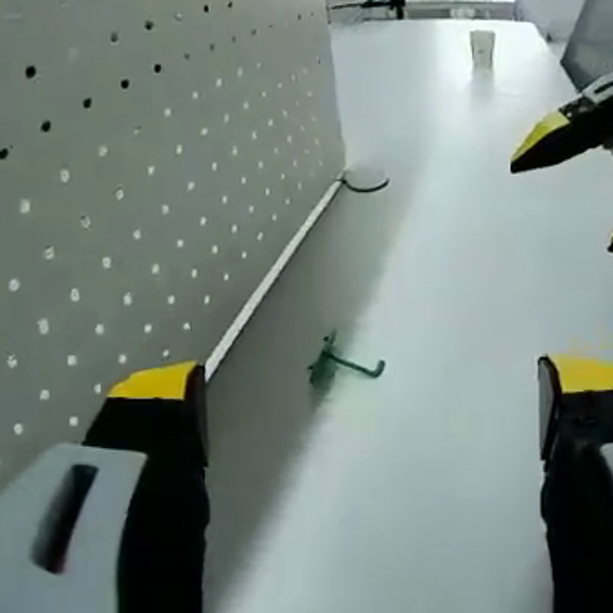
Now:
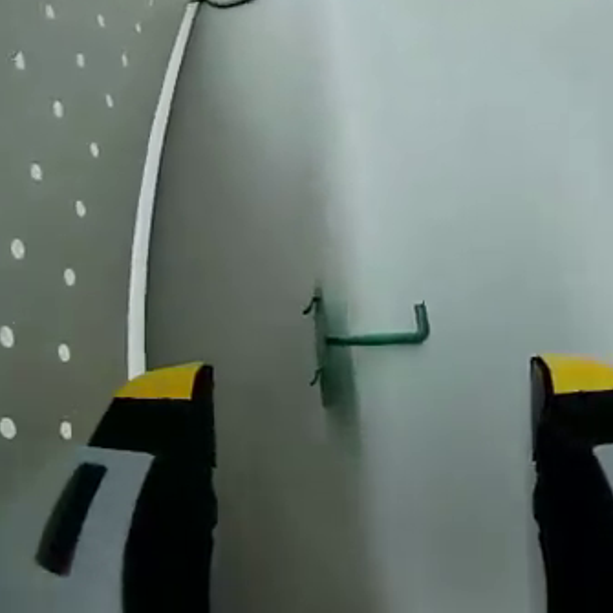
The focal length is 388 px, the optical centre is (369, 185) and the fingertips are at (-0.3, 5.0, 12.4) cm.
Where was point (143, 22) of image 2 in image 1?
[285, 178]
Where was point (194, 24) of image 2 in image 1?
[332, 199]
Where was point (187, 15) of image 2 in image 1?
[329, 190]
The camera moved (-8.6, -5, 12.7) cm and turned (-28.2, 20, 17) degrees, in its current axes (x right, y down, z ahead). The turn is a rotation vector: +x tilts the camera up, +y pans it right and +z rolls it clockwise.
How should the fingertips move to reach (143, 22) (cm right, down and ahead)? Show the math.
In image 1: (285, 178)
Lens distortion: too large to triangulate
Estimated depth ≈ 16.7 cm
Right of the camera ≈ -12.0 cm
Down from the camera ≈ -8.6 cm
Offset = (right, down, depth) − fingertips = (-12.0, -8.6, 16.7) − (-0.3, 5.0, 12.4) = (-11.7, -13.6, 4.3) cm
Is that point where the fingertips would close? no
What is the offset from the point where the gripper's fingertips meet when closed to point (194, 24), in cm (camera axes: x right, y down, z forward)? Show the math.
In image 1: (332, 199)
Lens distortion: too large to triangulate
Estimated depth ≈ 23.6 cm
Right of the camera ≈ -12.3 cm
Down from the camera ≈ -11.3 cm
Offset = (right, down, depth) − fingertips = (-12.3, -11.3, 23.6) − (-0.3, 5.0, 12.4) = (-12.0, -16.3, 11.2) cm
Is that point where the fingertips would close? no
